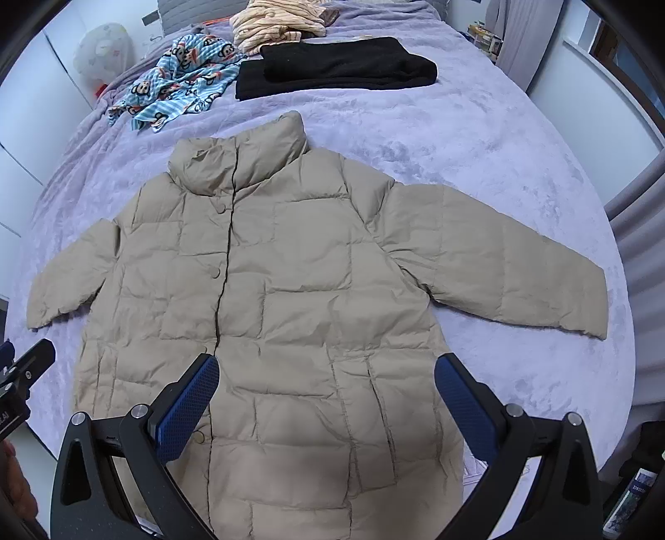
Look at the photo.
Estimate how far from the lens the folded black garment at (341, 69) is. (Unit: metres) Use a full sentence. From the look of it, the folded black garment at (341, 69) is 0.454 meters from the camera.
The point at (323, 492) is how far from the camera in metres? Use a full sentence. The image puts the point at (323, 492) at a depth of 0.207 meters.
the depth at the point at (188, 280) in metres? Use a full sentence. Along the camera's viewing axis, the point at (188, 280) is 0.303 meters out.
Estimate the distance from the camera to the point at (267, 224). (Unit: metres) Use a full sentence. The image puts the point at (267, 224) at a depth of 0.327 meters.
How far does the point at (188, 280) sit from the folded black garment at (341, 69) in metres? Use a full sentence. The Euclidean distance from the folded black garment at (341, 69) to the point at (188, 280) measures 0.568 meters.
